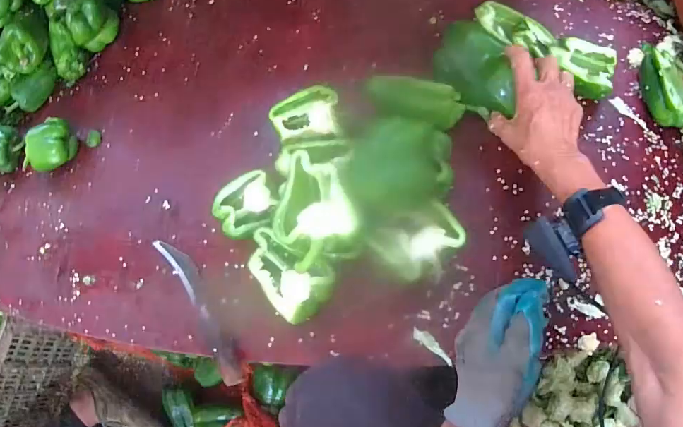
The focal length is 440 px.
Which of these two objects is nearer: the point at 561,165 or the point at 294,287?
the point at 561,165

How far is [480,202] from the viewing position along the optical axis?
1.591ft

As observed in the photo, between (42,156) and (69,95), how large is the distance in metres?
0.147

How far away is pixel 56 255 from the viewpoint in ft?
1.771

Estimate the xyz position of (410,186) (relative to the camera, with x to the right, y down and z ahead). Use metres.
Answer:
(0.069, -0.027, 0.431)

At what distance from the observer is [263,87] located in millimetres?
567

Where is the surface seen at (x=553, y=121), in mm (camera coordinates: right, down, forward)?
(211, -89, 391)

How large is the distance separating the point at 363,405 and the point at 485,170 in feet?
0.987

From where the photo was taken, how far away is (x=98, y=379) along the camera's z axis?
0.806 metres

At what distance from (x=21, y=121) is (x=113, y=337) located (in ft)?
1.491

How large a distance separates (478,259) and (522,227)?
0.064 meters

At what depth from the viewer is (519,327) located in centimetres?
32.7

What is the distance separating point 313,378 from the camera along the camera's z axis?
15.89 inches

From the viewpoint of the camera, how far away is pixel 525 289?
1.169ft

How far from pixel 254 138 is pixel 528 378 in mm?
417

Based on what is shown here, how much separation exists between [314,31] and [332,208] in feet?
0.982

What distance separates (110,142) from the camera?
58.2 centimetres

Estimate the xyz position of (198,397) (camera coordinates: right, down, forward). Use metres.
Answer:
(-0.279, 0.356, 0.755)

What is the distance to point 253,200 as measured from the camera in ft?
1.639
